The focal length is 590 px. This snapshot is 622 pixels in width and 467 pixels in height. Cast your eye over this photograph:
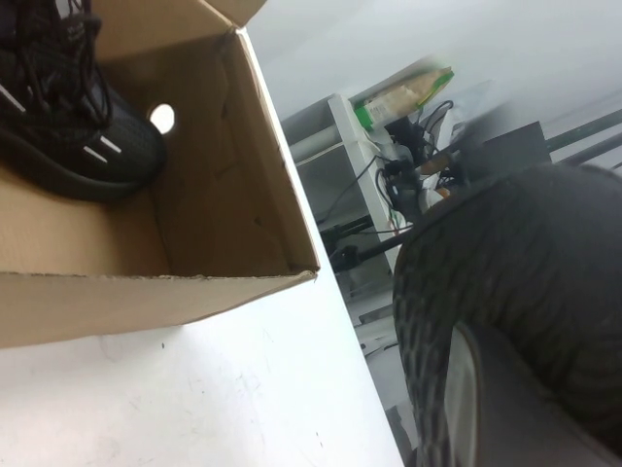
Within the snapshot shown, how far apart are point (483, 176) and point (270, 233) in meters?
1.819

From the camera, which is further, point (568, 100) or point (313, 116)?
point (568, 100)

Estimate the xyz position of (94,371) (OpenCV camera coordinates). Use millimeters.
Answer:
(-136, 80, 380)

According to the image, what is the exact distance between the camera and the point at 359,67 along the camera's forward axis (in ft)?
4.378

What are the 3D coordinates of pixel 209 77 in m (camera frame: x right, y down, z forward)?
(-0.079, -0.137, 0.479)

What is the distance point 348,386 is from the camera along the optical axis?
0.731 metres

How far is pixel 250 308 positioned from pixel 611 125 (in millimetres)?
2514

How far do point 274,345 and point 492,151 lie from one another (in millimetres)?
1699

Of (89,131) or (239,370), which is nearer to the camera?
(89,131)

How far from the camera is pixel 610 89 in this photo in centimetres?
233.4

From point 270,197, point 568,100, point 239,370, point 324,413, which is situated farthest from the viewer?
point 568,100

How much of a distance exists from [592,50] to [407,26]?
89.3 cm

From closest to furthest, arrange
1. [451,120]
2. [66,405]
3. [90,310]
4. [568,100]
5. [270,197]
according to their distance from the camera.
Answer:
[90,310], [66,405], [270,197], [451,120], [568,100]

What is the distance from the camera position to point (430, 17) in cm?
123.5

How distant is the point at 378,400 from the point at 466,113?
140.8cm

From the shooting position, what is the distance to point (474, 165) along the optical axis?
2.155 metres

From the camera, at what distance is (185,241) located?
1.592 ft

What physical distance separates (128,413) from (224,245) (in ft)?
0.473

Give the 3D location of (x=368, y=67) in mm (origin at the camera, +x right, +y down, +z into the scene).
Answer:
(139, -409, 1352)

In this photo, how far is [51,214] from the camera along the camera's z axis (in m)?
0.395

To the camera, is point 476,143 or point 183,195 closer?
point 183,195

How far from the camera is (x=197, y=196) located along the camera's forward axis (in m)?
0.482

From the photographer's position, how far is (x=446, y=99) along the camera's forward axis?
1.775 metres
